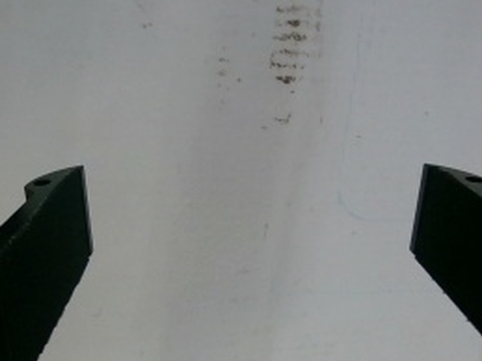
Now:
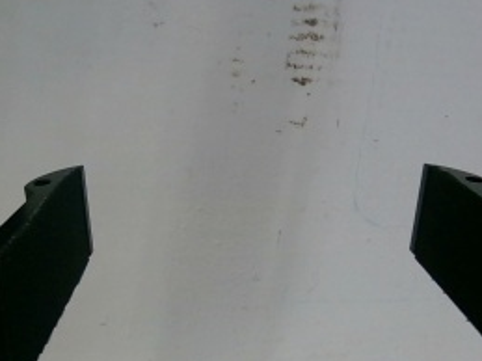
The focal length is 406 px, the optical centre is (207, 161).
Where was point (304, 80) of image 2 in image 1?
[288, 79]
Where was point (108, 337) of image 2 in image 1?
[101, 329]
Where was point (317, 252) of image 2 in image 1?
[303, 245]
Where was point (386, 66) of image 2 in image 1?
[367, 64]
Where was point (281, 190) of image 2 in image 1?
[268, 185]
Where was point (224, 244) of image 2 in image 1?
[212, 237]
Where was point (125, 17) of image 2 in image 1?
[115, 19]
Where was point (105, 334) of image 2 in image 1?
[97, 325]
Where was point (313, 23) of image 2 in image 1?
[296, 23]
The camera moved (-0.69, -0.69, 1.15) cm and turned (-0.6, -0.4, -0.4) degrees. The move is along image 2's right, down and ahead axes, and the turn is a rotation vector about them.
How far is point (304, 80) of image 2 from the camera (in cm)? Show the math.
Match in image 1: (288, 79)
Lens distortion: small
Without the rotation = (288, 79) rotated by (0.6, 0.4, 0.4) degrees = (292, 75)
Disparity in x = 292 - 304 = -12 px
Pixels from centre = 292 - 207 = 85 px
Depth = (focal length * move right - pixels from centre * move ahead) / disparity = (406 * (-0.69) - 85 * 1.15) / (-12) = (-280.14 - 97.75) / (-12) = -377.89 / (-12) = 31.5 cm
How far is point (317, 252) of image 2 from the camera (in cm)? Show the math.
Match in image 1: (303, 245)
Lens distortion: small
Without the rotation = (303, 245) rotated by (0.6, 0.4, 0.4) degrees = (305, 241)
Disparity in x = 305 - 317 = -12 px
Pixels from centre = 305 - 207 = 98 px
Depth = (focal length * move right - pixels from centre * move ahead) / disparity = (406 * (-0.69) - 98 * 1.15) / (-12) = (-280.14 - 112.7) / (-12) = -392.84 / (-12) = 32.7 cm
